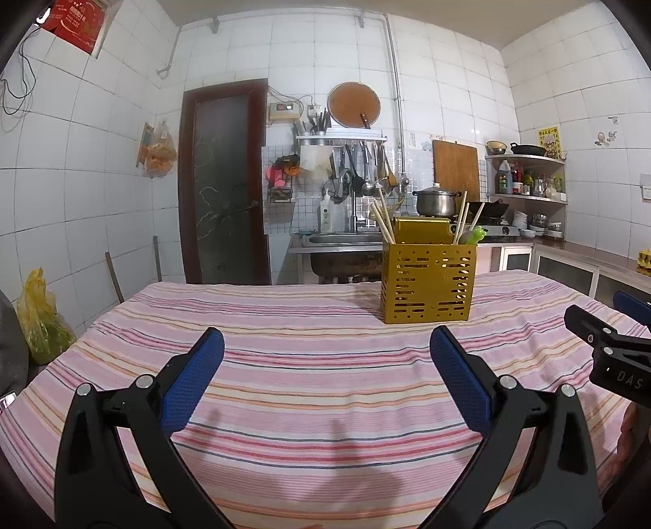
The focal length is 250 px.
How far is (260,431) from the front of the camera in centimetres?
17.6

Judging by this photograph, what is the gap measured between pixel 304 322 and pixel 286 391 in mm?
162

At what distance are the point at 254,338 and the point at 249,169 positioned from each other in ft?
4.812

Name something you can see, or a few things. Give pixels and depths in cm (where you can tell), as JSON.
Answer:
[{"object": "green utensil", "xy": [475, 235], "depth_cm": 35.1}, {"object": "pink striped cloth", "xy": [309, 390], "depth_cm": 23.6}, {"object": "sink", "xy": [337, 240]}, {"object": "gold perforated utensil holder", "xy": [428, 280], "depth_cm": 36.8}, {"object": "yellow bag", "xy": [39, 321]}]

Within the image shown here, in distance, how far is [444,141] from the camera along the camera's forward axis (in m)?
1.600

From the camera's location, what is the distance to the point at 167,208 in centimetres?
154.2

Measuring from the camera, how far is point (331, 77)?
4.764 feet

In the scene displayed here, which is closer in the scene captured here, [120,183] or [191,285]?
[191,285]

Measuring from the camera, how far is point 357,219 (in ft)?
5.238

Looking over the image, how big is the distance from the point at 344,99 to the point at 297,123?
372 mm

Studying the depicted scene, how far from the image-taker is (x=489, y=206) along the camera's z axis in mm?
1308

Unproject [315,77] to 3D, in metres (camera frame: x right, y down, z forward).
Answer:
(-0.067, -1.285, 1.445)

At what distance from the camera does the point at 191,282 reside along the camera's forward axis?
1684mm

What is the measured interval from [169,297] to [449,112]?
2.129m

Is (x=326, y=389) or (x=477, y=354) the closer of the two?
(x=326, y=389)

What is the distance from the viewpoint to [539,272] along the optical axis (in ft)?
3.877

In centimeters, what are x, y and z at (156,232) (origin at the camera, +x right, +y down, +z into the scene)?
(-126.0, -20.4, 156.4)

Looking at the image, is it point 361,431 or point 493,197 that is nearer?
point 361,431
